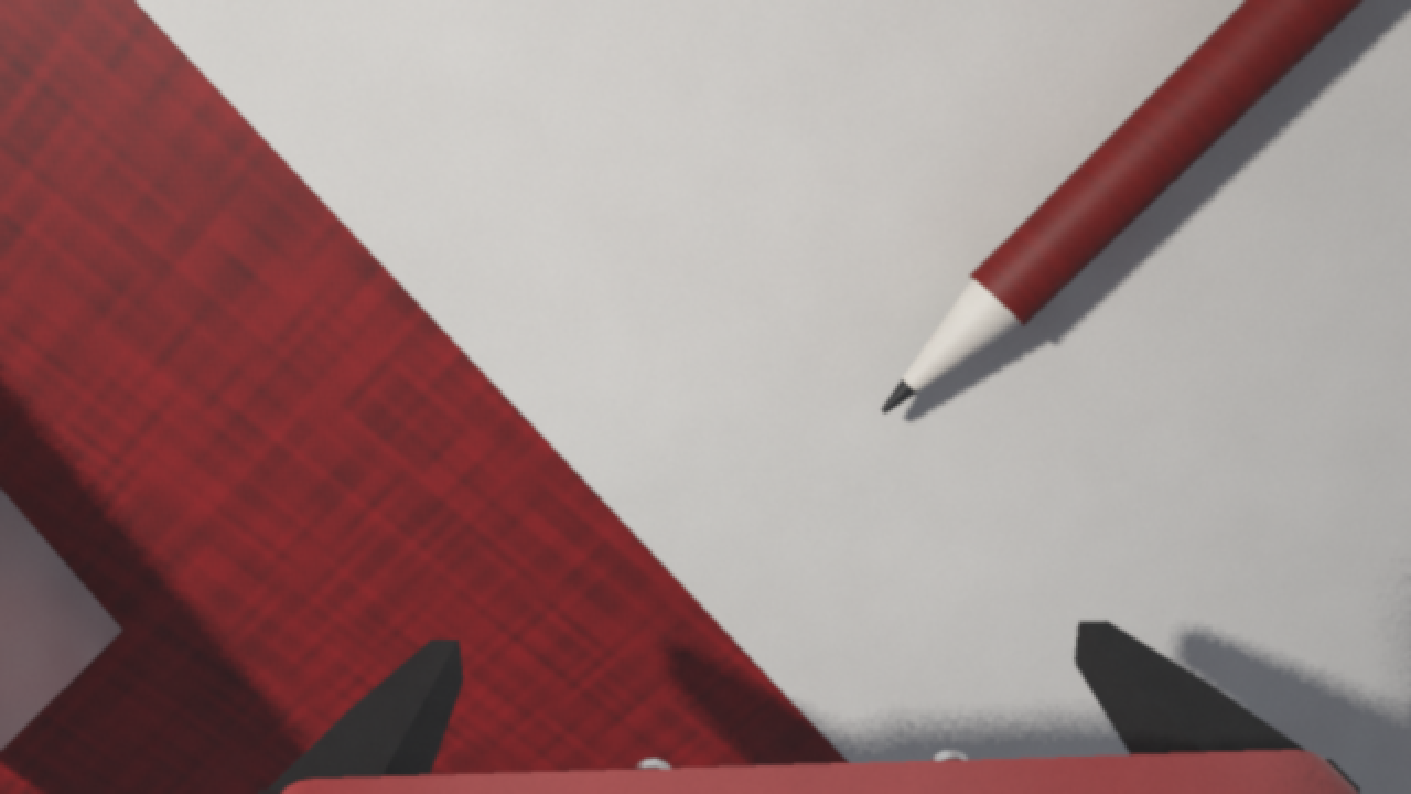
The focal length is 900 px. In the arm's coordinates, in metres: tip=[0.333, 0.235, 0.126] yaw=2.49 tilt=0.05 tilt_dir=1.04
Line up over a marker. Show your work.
Marker: pixel (1125, 175)
Spot straight below the gripper: (751, 527)
Offset right in the image ≈ 0.064 m
Offset up in the image ≈ 0.074 m
Image right, in the arm's axes = (cos(yaw), sin(yaw)) = (cos(2.49), sin(2.49)) = (-0.795, 0.606)
Image up, in the arm's axes = (-sin(yaw), cos(yaw)) = (-0.606, -0.795)
Move = offset right * image right + offset up * image up = 0.064 * (-0.795, 0.606) + 0.074 * (-0.606, -0.795) = (-0.096, -0.020) m
Goal = tip + move = (0.333, 0.235) + (-0.096, -0.020) = (0.237, 0.215) m
Length of the move = sqrt((-0.096)^2 + (-0.020)^2) = 0.098 m
Lined up before the move (within 0.02 m)? 0.098 >= 0.02, so no
